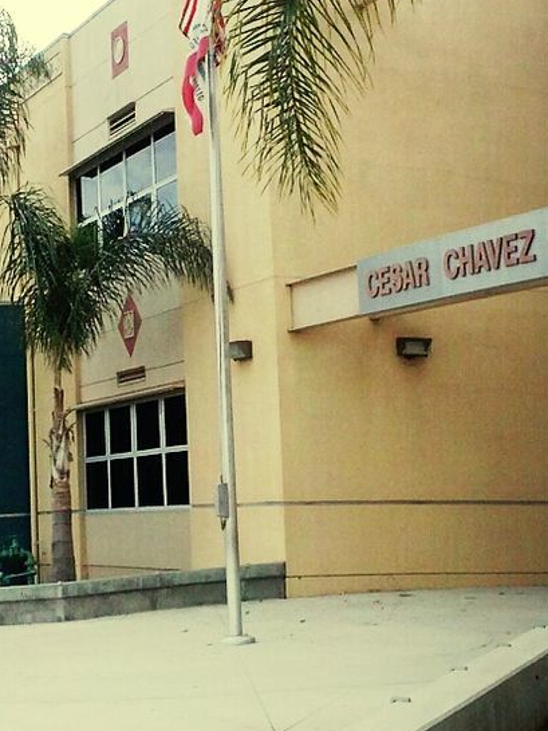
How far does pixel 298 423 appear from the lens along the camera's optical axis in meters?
17.2

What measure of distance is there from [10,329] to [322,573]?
959cm

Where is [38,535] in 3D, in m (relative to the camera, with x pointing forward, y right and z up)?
(24.49, -4.08, -2.94)

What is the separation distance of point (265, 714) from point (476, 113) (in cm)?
1147

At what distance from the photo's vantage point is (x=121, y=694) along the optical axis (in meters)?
10.2

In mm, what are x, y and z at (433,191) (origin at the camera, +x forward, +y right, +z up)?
(18525, 2077, 2275)

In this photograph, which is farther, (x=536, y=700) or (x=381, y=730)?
(x=536, y=700)

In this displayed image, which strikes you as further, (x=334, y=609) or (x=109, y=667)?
(x=334, y=609)

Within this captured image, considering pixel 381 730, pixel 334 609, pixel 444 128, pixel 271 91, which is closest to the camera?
pixel 381 730

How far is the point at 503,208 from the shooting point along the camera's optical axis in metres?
19.0

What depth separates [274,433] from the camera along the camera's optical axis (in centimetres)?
1722

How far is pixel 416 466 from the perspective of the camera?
59.3ft

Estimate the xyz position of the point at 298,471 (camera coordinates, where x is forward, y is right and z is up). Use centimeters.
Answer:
(1722, 29, -128)

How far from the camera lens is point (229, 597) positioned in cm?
1260

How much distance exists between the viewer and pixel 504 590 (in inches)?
684

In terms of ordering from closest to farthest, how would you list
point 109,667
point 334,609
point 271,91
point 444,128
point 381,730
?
point 381,730
point 271,91
point 109,667
point 334,609
point 444,128

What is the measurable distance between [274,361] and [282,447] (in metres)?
1.04

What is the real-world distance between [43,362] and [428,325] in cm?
827

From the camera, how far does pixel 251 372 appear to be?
1766cm

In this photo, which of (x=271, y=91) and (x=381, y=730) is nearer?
(x=381, y=730)

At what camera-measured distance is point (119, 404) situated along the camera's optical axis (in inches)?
875

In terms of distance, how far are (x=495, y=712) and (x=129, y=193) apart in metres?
15.5

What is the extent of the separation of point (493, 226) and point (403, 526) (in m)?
4.72
